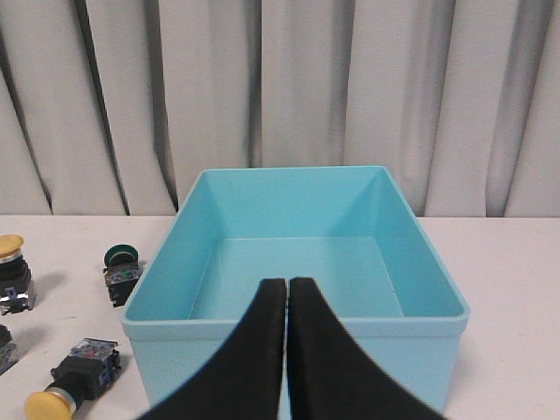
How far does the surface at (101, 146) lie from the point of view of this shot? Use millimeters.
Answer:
639 mm
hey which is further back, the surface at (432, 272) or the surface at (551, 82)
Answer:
the surface at (551, 82)
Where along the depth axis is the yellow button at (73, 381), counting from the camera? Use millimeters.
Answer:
370 mm
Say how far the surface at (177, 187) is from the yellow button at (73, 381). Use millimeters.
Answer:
343 mm
